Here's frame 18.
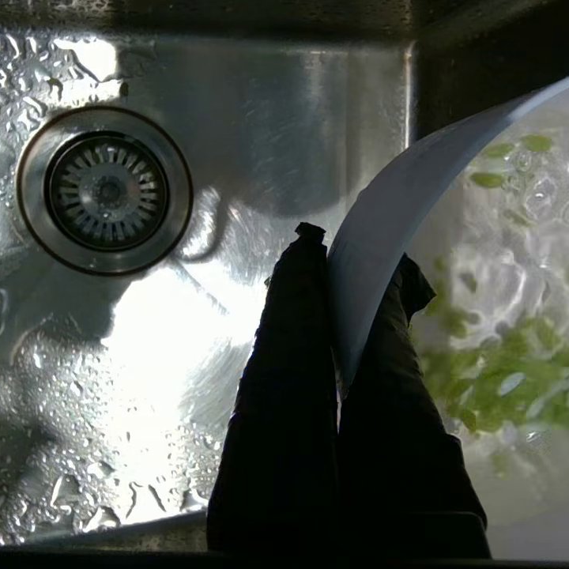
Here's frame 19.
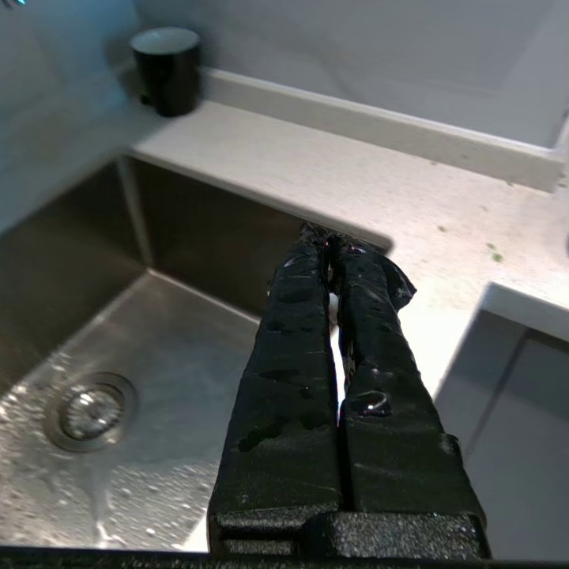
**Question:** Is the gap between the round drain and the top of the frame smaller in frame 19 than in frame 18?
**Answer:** no

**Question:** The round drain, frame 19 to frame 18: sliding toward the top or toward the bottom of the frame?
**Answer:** toward the top

